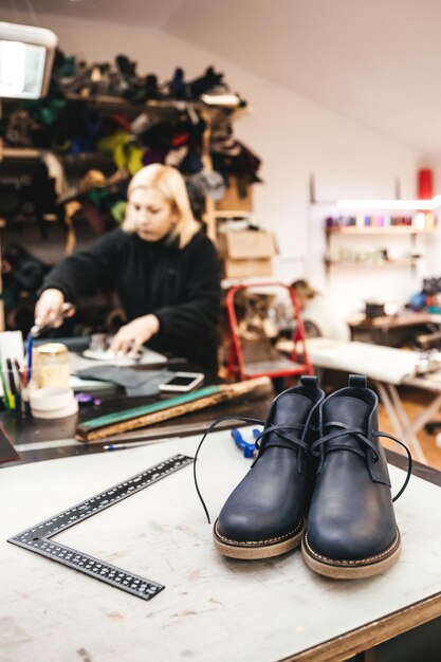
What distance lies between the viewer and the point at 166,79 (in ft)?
14.6

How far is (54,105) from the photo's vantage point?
3.50 m

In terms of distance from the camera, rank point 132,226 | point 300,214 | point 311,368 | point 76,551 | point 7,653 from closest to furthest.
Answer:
point 7,653 < point 76,551 < point 132,226 < point 311,368 < point 300,214

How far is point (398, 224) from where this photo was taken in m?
3.67

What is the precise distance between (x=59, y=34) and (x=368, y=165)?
1.41 metres

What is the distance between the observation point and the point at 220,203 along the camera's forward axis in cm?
415

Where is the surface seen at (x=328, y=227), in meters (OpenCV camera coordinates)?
(0.93, -0.89, 5.06)

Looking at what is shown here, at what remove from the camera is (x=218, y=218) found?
4.23 meters

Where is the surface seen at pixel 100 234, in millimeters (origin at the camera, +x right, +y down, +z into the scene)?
(-807, -654, 3943)

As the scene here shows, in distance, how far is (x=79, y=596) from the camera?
633 millimetres

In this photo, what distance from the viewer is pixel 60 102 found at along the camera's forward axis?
350 cm

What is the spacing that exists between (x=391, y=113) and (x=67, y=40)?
1.26 meters

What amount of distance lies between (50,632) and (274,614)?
223 mm

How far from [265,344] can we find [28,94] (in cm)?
261

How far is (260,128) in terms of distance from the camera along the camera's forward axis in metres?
4.77

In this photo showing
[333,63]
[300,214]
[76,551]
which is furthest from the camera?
[300,214]

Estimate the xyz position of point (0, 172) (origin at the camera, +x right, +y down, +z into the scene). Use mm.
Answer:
(-1481, -1065, 3932)

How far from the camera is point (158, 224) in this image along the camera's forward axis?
222cm

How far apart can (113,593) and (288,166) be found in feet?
15.3

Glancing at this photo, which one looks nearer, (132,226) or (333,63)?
(333,63)

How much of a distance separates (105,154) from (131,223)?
1642 millimetres

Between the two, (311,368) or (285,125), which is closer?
(311,368)

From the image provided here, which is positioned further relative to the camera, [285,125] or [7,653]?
[285,125]
